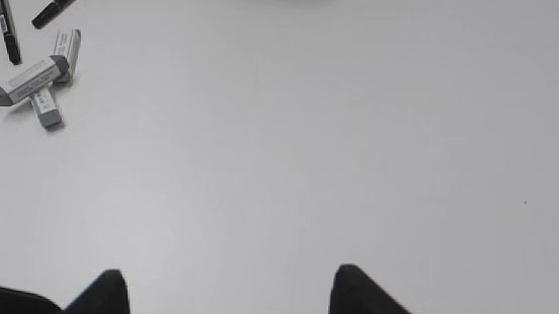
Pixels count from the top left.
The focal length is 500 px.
the eraser at (x=54, y=66) up/down from approach axis (gripper frame) = up: 7 mm
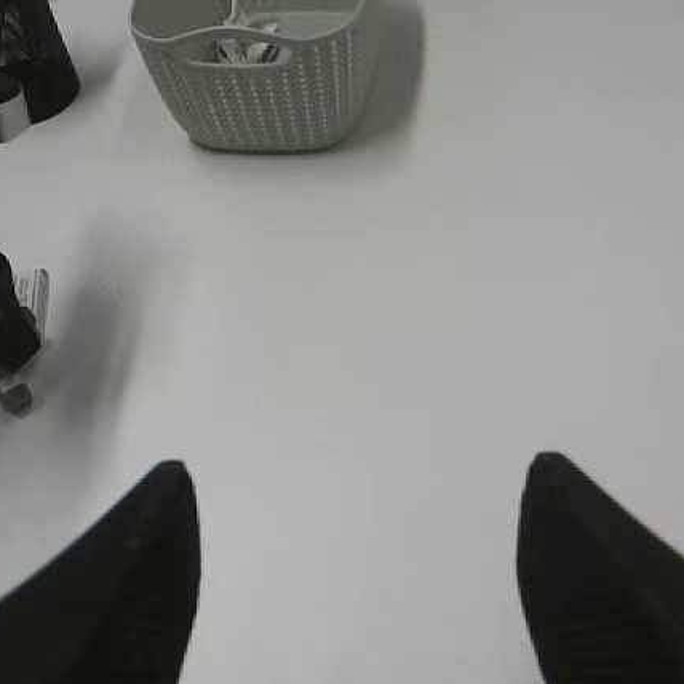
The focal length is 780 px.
the basket at (x=299, y=103) up/down from approach axis (gripper frame) = up: 13 mm
